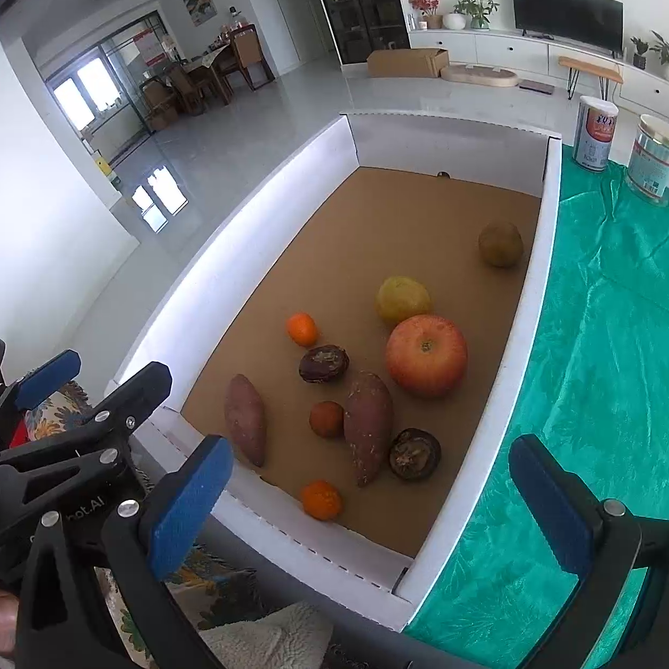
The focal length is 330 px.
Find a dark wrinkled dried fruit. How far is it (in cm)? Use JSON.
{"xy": [324, 364], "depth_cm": 28.5}
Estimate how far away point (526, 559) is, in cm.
19.8
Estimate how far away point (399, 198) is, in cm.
41.4
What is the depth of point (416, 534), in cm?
22.3
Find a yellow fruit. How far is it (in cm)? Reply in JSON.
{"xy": [400, 299], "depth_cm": 29.0}
